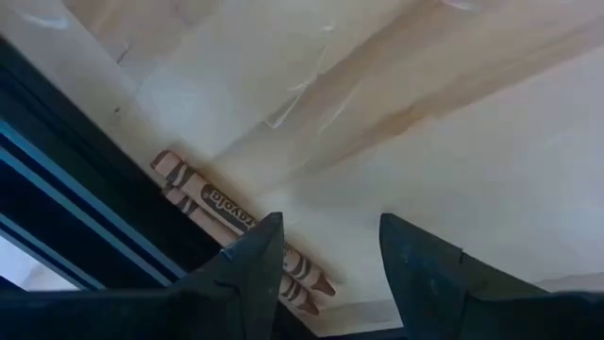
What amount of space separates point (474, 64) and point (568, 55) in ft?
0.06

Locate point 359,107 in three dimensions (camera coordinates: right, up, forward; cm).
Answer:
(1.6, 1.9, 9.1)

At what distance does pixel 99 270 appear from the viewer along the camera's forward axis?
14.5cm

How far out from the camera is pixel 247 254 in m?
0.07

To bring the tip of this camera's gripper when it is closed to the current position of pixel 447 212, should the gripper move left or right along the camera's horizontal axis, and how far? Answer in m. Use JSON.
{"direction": "right", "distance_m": 0.040}

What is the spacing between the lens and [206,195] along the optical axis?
0.410 ft

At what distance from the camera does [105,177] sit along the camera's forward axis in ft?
0.41

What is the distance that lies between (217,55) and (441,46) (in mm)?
62

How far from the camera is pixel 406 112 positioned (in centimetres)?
8.8

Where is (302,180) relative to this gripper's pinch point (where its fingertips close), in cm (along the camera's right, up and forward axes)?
(-1.1, 1.6, 0.5)

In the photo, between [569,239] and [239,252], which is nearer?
[239,252]

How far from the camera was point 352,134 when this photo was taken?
0.318 ft

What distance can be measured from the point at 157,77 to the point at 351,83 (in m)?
0.06

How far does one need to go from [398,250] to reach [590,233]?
0.07 meters

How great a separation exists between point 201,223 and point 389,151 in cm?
8.3

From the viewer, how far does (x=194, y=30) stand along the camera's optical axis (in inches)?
3.46

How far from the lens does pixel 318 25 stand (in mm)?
79

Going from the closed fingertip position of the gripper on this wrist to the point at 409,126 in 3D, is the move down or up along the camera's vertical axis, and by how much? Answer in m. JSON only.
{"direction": "up", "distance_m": 0.033}

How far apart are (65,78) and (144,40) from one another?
0.04 meters

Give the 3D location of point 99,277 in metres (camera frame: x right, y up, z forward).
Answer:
(-0.099, -0.050, 0.146)

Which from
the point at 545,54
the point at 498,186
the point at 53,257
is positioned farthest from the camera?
the point at 53,257

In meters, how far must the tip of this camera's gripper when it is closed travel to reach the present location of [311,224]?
0.02

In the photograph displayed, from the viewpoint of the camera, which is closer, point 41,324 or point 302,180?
point 41,324

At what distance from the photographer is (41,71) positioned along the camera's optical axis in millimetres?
113

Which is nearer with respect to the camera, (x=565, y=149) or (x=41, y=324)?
(x=41, y=324)

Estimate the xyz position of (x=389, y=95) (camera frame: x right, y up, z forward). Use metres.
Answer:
(0.024, 0.022, 0.086)

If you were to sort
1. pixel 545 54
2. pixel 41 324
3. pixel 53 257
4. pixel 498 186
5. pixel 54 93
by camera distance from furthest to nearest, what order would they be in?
pixel 53 257 > pixel 54 93 > pixel 498 186 > pixel 545 54 > pixel 41 324
